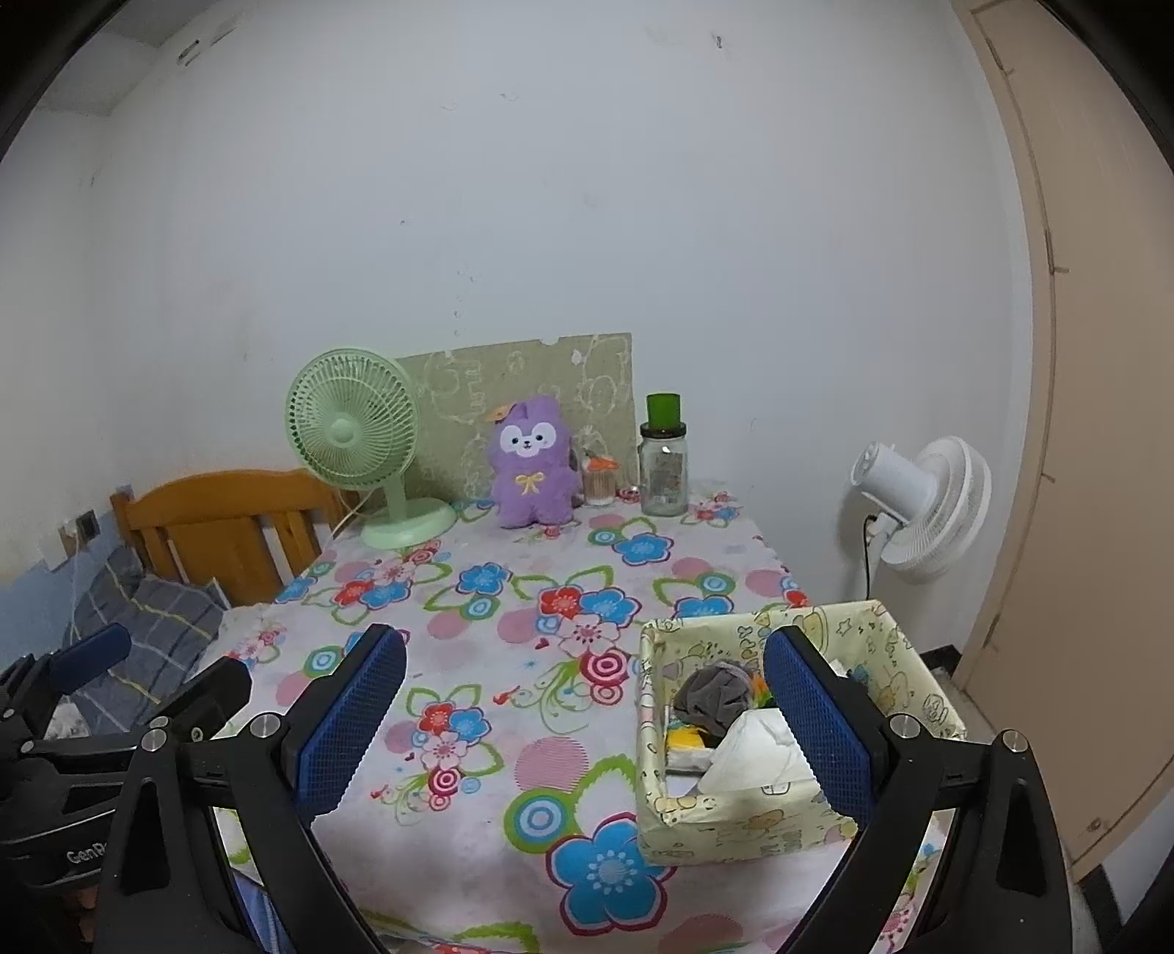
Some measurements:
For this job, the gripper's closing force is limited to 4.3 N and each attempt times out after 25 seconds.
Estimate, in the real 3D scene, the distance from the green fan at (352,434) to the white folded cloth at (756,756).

59.3 centimetres

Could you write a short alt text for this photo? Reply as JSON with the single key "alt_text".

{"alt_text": "Black gripper arms reach over a table with a floral cloth, holding a fan, a plush toy, a jar and a lined box of mixed items."}

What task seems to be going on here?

The gripper seems to be handling or sorting the items in the lined box on the table.

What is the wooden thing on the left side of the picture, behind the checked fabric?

A wooden headboard or chair back

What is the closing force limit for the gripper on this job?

The gripper's closing force is limited to 4.3 N.

